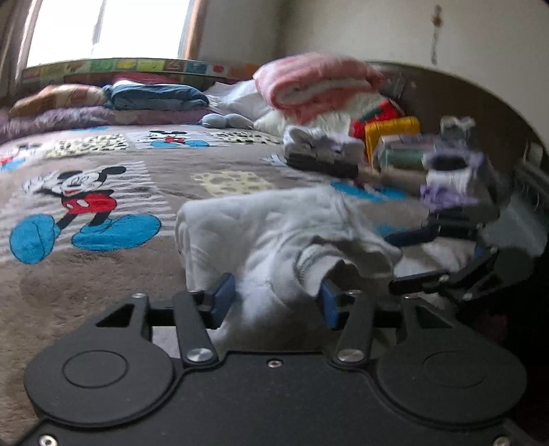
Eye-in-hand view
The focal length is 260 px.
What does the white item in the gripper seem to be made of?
Soft fabric
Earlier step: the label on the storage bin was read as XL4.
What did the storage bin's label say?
The storage bin's label said XL4.
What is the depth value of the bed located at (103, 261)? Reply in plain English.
The range from the camera to the bed located at (103, 261) is 200 mm.
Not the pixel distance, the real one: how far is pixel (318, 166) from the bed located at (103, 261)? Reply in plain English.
As the crow flies, pixel (318, 166) to the bed located at (103, 261) is 536 mm.
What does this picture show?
A black gripper holds a white cloth over a bed with a cartoon-print cover, with folded fabrics piled behind it and another dark gripper at the right.
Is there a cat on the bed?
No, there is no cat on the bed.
